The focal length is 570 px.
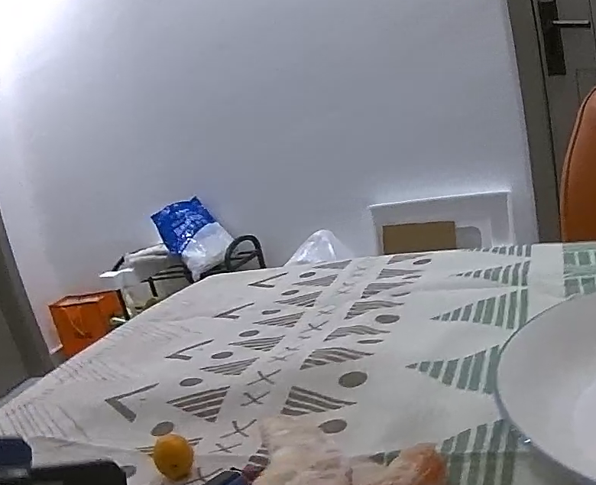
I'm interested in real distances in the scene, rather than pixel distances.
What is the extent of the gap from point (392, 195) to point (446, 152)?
0.23 metres

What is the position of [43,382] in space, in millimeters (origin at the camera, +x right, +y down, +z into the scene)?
(-256, 123, 513)

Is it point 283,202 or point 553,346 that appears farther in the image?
point 283,202

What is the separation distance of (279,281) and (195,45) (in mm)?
1652

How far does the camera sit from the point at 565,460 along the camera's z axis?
180mm

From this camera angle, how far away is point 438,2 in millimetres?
1604

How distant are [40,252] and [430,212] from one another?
2014 millimetres

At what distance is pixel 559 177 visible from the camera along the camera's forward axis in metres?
1.58

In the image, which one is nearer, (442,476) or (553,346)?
(442,476)

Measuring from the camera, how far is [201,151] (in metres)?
2.14

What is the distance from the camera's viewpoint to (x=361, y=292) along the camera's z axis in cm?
51.0

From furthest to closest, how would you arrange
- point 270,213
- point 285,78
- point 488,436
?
1. point 270,213
2. point 285,78
3. point 488,436

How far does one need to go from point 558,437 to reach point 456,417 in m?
0.07

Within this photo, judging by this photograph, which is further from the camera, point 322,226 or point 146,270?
point 146,270

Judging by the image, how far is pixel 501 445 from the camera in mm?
252

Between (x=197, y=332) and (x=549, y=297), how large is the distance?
315mm

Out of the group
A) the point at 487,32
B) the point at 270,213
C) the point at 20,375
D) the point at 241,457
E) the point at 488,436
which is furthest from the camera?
the point at 20,375

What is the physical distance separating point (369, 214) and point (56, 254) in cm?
167.1

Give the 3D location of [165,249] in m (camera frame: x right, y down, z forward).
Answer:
(-0.504, 0.015, 2.133)

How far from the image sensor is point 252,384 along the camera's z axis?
37.8 cm

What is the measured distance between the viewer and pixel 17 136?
2.62 m

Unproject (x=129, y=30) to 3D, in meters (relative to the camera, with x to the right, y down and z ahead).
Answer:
(-0.710, -0.863, 2.139)

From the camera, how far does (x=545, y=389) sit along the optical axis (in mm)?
255
